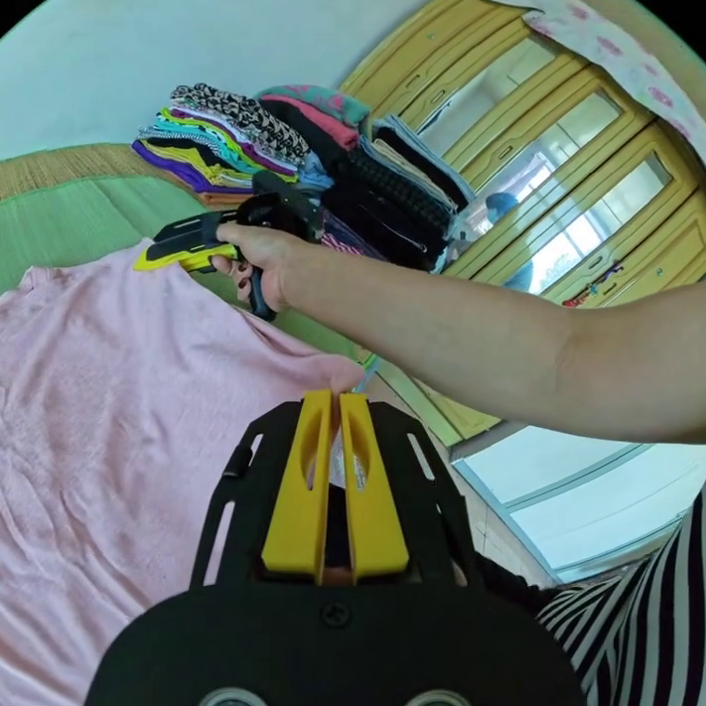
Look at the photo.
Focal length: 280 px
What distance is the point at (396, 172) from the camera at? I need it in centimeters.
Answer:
about 88.5cm
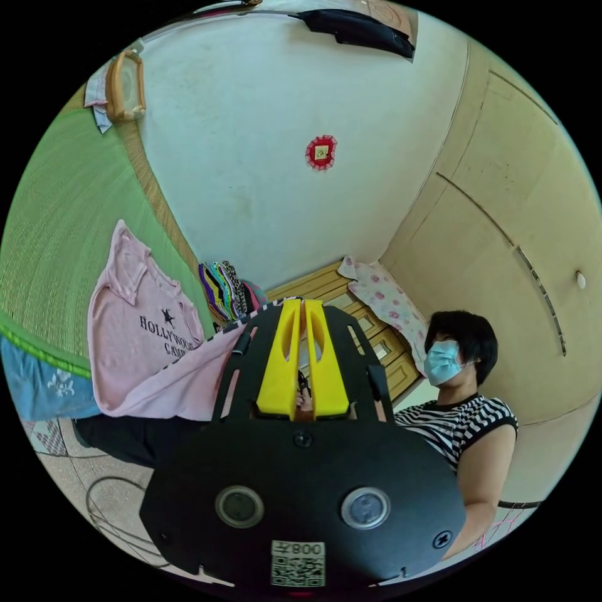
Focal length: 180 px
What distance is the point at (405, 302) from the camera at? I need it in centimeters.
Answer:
about 229.3cm
